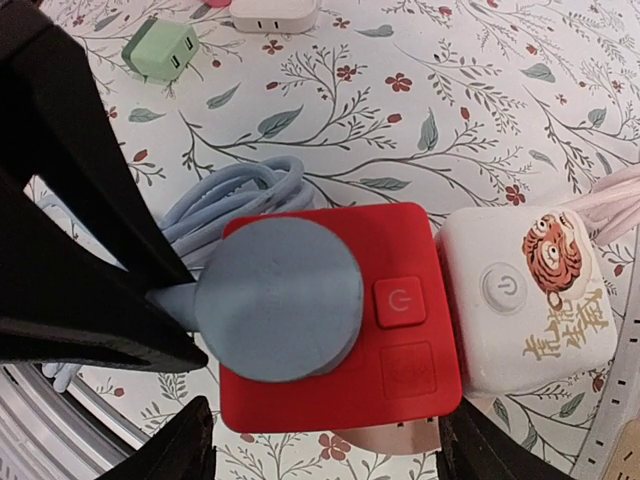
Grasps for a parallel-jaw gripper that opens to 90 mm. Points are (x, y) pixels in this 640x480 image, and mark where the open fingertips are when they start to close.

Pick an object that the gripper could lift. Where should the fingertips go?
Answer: [[145, 100], [192, 18]]

